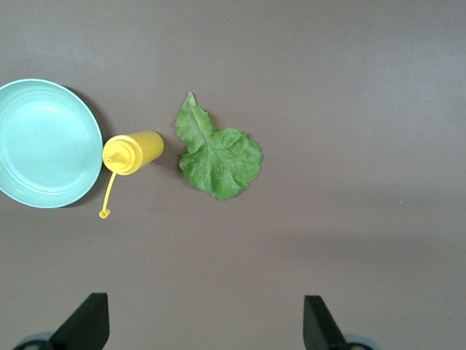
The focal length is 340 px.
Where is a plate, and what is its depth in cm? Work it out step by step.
Position in the image: (37, 134)
Edge pixels: (38, 79), (38, 206)
Size in the image = 206 − 79 = 127 px
Real size ≈ 19.7 cm
Depth = focal length × real size ÷ size in the image = 340 × 19.7 ÷ 127 = 52.7 cm
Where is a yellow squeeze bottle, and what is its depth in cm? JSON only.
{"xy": [126, 153], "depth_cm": 38.2}
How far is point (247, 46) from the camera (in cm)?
49.6
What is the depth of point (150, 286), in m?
0.58
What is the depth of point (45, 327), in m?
0.61
